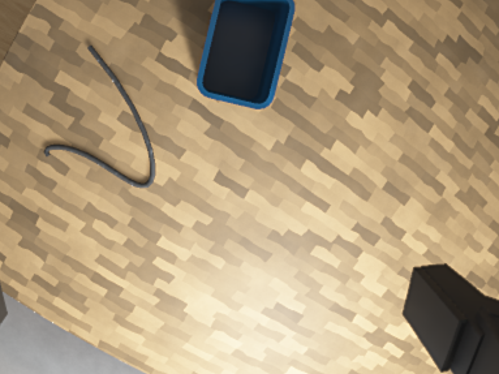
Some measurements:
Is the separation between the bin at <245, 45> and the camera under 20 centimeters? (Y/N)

N

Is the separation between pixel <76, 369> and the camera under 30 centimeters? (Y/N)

N

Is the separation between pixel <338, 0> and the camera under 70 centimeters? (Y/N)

Y

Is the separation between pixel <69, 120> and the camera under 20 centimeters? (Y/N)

N

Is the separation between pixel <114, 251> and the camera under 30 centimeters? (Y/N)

N

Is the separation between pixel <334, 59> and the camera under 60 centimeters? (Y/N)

Y

